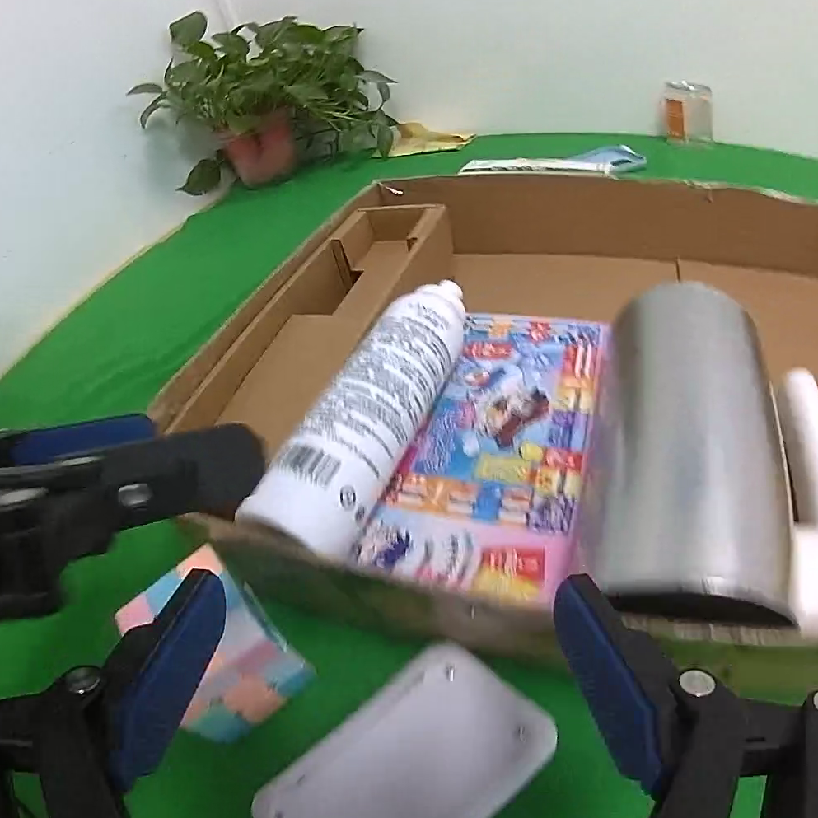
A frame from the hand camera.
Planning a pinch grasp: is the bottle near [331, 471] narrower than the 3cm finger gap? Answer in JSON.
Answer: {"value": false}
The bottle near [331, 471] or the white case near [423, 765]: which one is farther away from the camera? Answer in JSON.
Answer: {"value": "bottle"}
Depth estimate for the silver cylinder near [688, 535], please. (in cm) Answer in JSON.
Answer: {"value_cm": 12.2}
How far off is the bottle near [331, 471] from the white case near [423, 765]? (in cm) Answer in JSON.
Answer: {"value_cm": 11.7}
